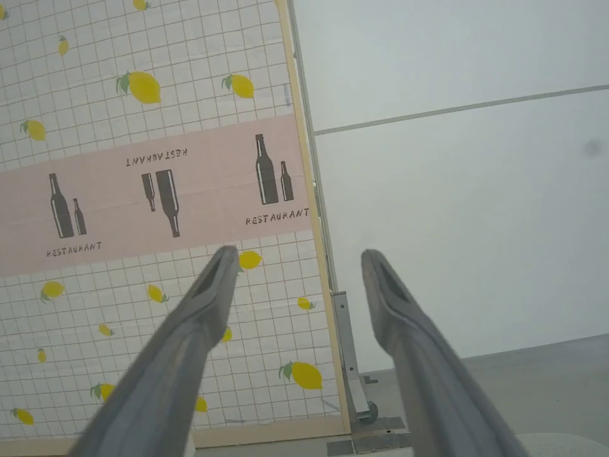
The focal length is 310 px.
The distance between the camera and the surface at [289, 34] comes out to 31.5 in.
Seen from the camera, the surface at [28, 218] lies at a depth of 33.6 in.
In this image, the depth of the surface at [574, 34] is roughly 37.3 in.
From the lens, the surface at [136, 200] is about 33.3 in away.
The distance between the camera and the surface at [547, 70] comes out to 37.9 in.
